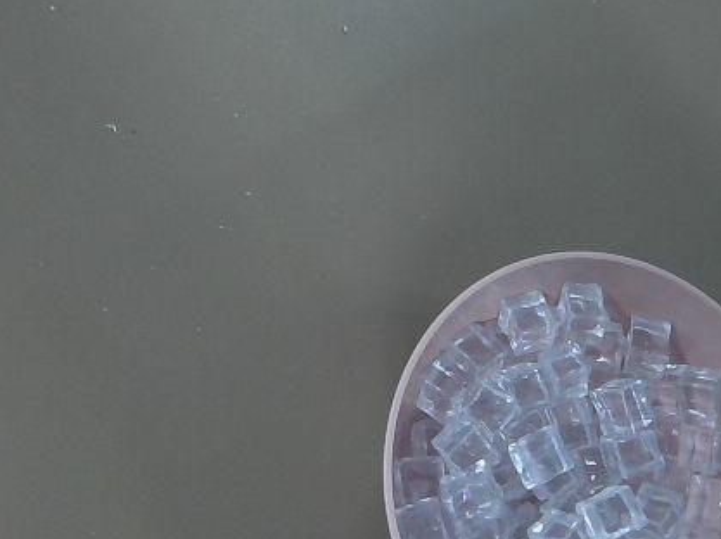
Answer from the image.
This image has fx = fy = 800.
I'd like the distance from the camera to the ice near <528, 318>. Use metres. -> 0.402 m.
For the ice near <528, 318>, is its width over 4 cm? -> No.
